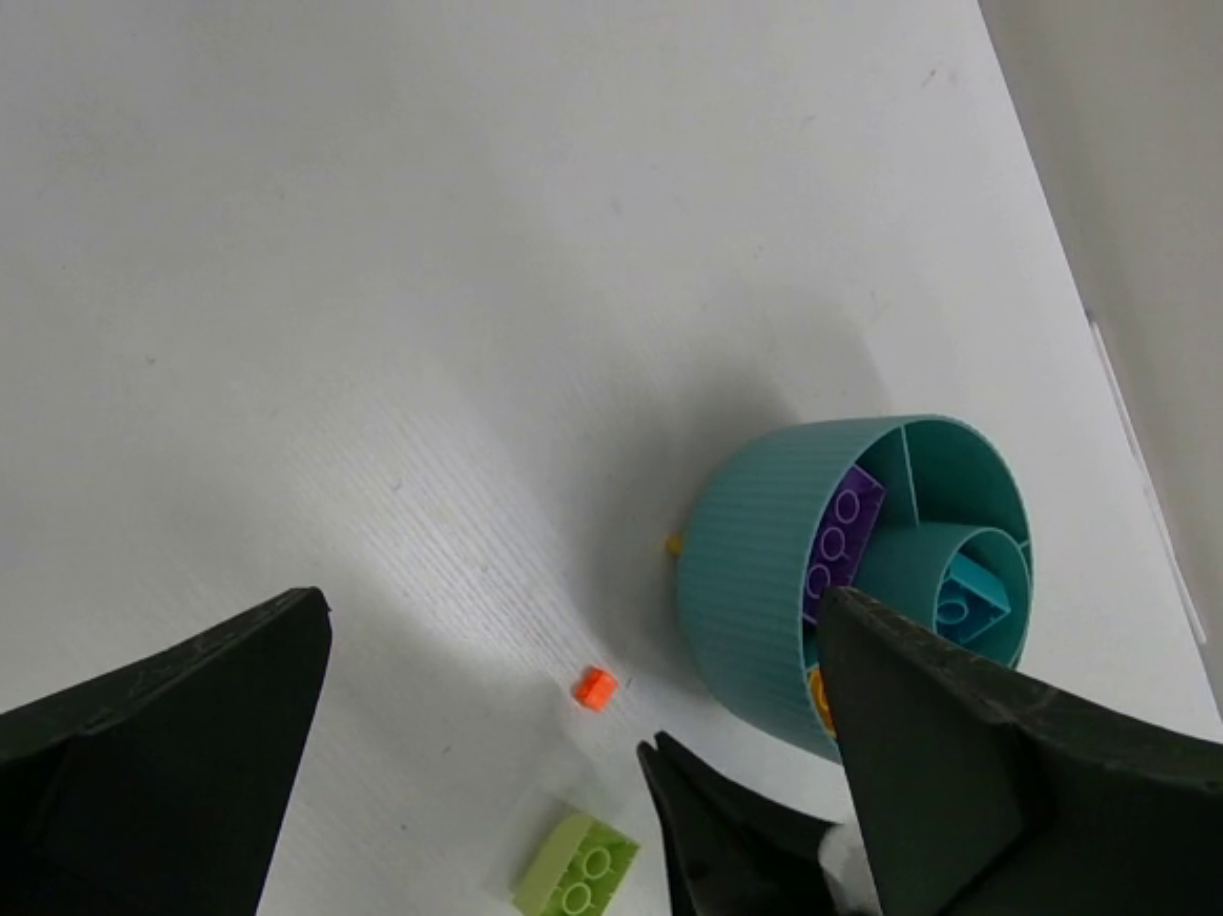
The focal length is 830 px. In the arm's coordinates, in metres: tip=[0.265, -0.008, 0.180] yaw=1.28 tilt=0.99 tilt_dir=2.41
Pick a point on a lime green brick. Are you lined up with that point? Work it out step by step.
Lime green brick: at (566, 891)
Where the gripper would land if lowered straight down: (321, 549)
Gap right in the image ≈ 0.089 m
Gap up in the image ≈ -0.143 m
Image right, in the arm's axes = (cos(yaw), sin(yaw)) = (cos(1.28), sin(1.28)) = (0.287, 0.958)
Image up, in the arm's axes = (-sin(yaw), cos(yaw)) = (-0.958, 0.287)
Move = gap right × image right + gap up × image up = 0.089 × (0.287, 0.958) + (-0.143) × (-0.958, 0.287) = (0.163, 0.044) m
Target = tip + move = (0.265, -0.008) + (0.163, 0.044) = (0.428, 0.036) m
Length of the move = √(0.163² + 0.044²) = 0.169 m
Lined up (within 0.02 m)? 0.169 ≥ 0.02, so no
